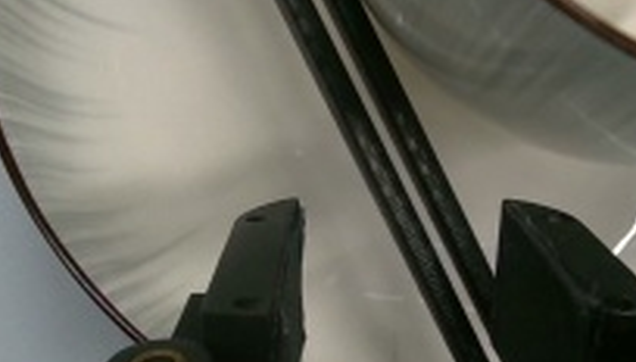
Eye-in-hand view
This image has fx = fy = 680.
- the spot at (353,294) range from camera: 13.6 cm.
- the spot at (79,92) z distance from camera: 13.3 cm.
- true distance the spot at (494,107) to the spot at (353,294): 4.7 cm.
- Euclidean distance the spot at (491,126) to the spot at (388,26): 4.4 cm.
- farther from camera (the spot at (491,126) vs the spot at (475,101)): The spot at (491,126).
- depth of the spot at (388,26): 12.3 cm.
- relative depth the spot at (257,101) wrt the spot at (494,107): 3.2 cm.
